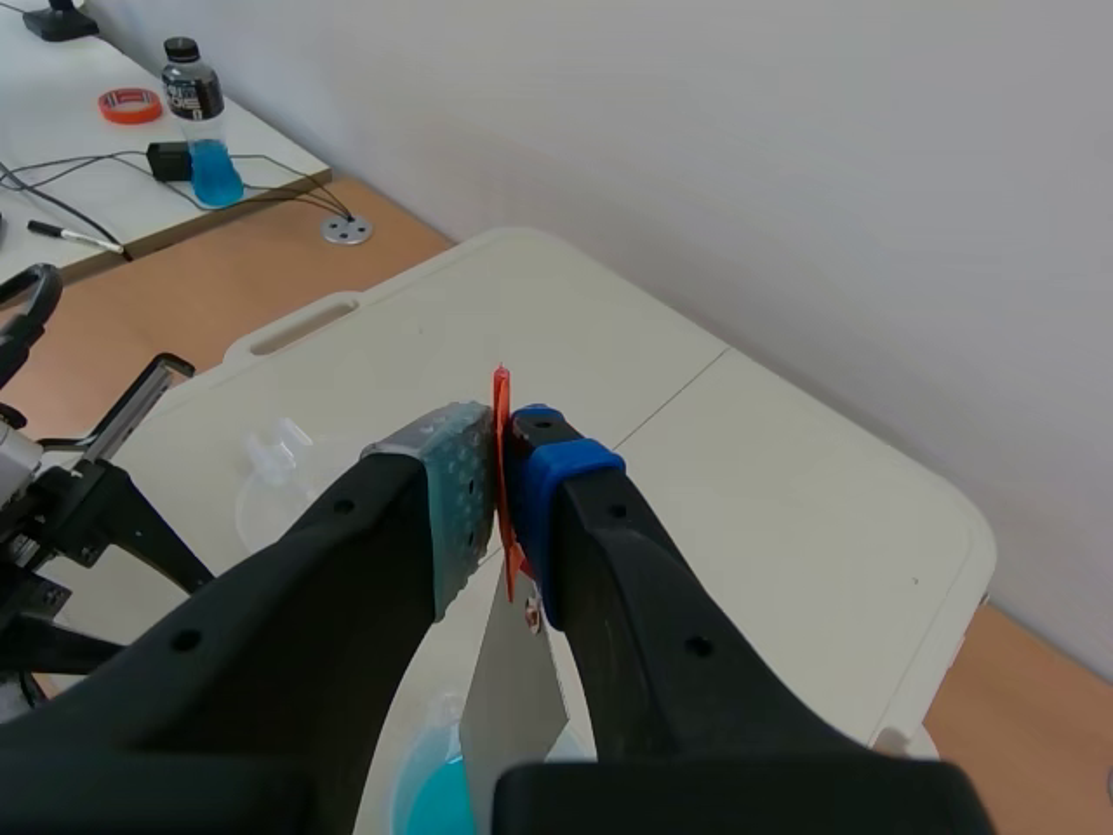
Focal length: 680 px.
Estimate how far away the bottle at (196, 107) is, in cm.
89.0
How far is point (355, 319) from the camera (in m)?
0.591
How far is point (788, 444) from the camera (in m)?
0.562
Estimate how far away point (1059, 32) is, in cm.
45.4
